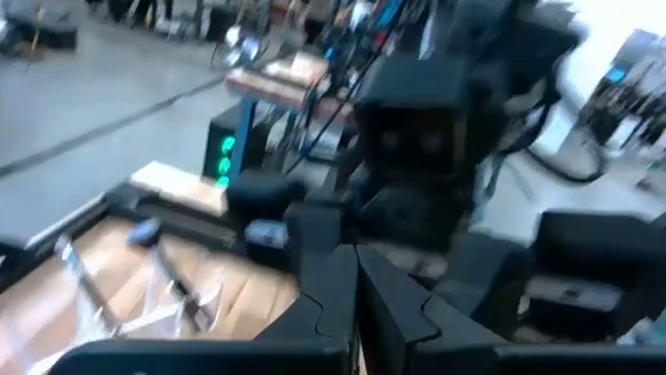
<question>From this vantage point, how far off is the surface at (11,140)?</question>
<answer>2.21 m</answer>
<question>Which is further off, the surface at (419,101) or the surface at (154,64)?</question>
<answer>the surface at (154,64)</answer>
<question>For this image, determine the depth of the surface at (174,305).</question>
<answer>0.45 m</answer>
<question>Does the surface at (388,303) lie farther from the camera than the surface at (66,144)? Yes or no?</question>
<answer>no</answer>
